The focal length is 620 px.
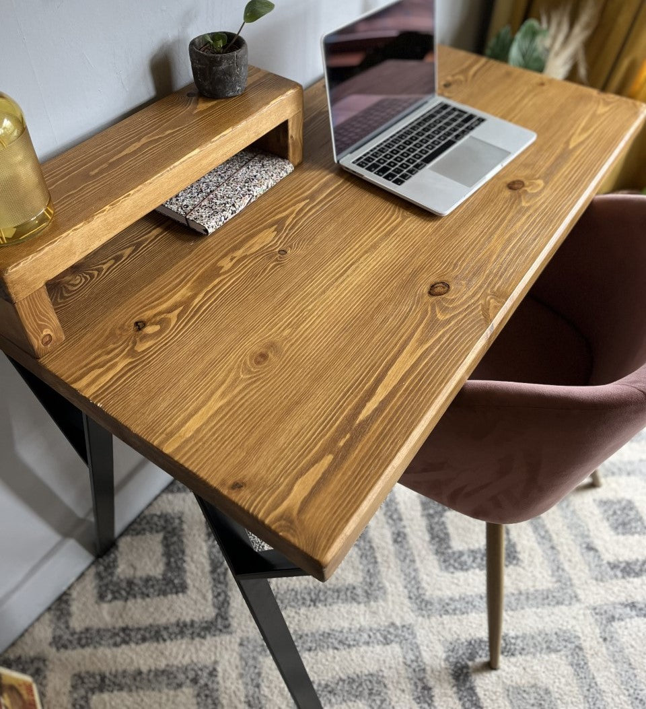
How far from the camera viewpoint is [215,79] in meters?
0.86

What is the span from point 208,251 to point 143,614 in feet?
2.62

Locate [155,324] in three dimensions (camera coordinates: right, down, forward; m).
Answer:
(-0.21, -0.04, 0.77)

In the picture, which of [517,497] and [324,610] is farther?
[324,610]

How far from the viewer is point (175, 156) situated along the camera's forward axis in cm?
78

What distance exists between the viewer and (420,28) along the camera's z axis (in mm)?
1097

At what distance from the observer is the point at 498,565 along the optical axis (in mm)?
1067

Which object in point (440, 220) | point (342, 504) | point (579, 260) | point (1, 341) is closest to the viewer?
point (342, 504)

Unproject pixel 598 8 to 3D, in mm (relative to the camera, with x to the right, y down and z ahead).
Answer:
(694, -871, 1570)

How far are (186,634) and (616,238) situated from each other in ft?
3.53

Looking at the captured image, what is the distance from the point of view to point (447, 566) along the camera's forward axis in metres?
1.32

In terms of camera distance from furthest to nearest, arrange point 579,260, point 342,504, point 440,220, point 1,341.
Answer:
point 579,260, point 440,220, point 1,341, point 342,504

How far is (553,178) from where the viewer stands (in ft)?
3.26

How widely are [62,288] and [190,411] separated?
269 mm

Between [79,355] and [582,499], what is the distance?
118 cm

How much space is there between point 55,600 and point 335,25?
4.20ft

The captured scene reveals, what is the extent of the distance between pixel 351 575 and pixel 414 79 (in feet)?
3.22

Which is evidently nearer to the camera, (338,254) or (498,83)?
(338,254)

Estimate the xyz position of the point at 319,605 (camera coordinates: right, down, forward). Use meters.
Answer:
(-0.01, 0.51, 1.26)

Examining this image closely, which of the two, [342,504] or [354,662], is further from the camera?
[354,662]

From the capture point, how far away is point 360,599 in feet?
4.17

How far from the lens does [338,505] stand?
61 centimetres

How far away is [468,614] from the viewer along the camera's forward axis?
49.3 inches
